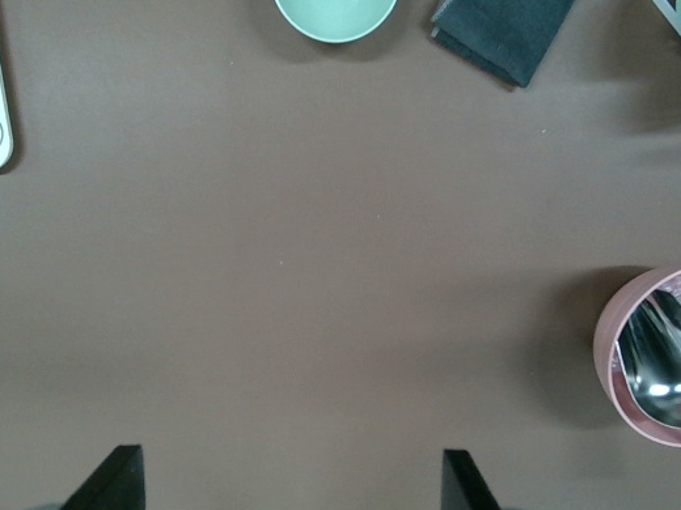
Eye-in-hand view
- estimated 3D distance, the point at (138, 119) to the point at (286, 63): 6.5 in.
- estimated 3D distance, the point at (16, 502) to the point at (81, 441): 4.9 in.
- estimated 3D distance, the point at (256, 483) to the point at (415, 277): 12.6 in.
- sensor-to-point at (138, 119) distance: 20.8 in.
- camera depth of the point at (16, 502): 23.7 in.
- the point at (415, 277) camera distance: 22.4 in.
- depth order the point at (256, 483) vs the point at (286, 63) - farther: The point at (256, 483).
